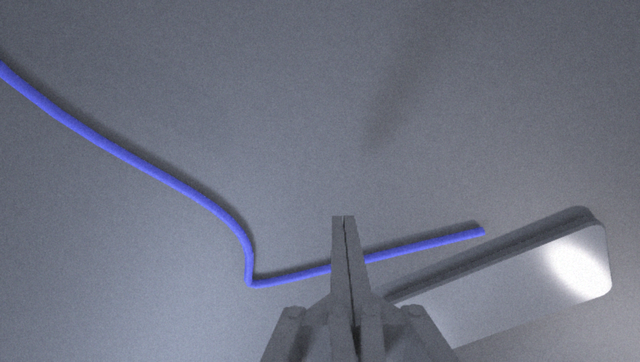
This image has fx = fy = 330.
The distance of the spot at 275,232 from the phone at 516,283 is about 0.170 metres.
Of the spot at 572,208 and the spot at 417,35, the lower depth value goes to the spot at 417,35.
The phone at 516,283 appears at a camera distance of 0.226 metres.
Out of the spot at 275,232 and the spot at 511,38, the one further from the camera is the spot at 275,232.
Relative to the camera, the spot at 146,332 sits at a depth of 0.244 metres.
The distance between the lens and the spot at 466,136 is 0.181 metres.
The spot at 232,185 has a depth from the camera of 0.189 metres.
